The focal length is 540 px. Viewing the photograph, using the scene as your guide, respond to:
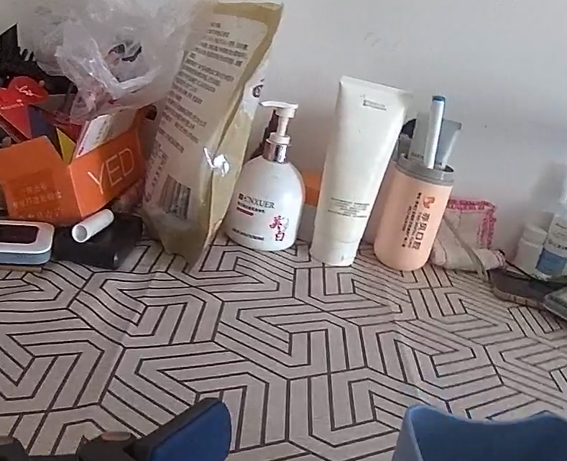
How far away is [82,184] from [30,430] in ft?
0.797

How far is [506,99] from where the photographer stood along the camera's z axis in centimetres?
58.1

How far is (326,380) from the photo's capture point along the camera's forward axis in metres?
0.348

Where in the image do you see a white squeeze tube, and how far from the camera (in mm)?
(355, 172), 501 mm

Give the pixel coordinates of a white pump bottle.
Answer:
[270, 194]

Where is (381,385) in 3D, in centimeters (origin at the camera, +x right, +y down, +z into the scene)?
(6.6, 10.6, 35.3)

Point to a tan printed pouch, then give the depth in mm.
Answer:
[208,137], 419 mm

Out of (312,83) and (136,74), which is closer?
(136,74)

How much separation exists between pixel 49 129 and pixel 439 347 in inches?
15.47

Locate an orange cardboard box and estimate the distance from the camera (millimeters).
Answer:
[60, 180], 429 millimeters

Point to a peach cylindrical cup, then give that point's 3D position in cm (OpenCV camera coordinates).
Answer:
[416,212], at (13.0, -1.8, 51.6)

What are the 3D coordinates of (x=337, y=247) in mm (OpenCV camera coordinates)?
(53, 16, 524)

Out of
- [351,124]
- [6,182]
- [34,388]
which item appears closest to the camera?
[34,388]

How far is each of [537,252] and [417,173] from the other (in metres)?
0.230

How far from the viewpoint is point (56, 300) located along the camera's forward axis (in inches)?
14.55

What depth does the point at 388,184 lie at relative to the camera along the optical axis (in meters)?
0.538

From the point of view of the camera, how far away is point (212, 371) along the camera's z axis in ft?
1.103

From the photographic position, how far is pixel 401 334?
425mm

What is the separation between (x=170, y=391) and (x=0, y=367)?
0.365ft

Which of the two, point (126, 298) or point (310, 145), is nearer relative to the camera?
point (126, 298)

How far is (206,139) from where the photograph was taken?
42.0 centimetres

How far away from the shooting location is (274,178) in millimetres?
510
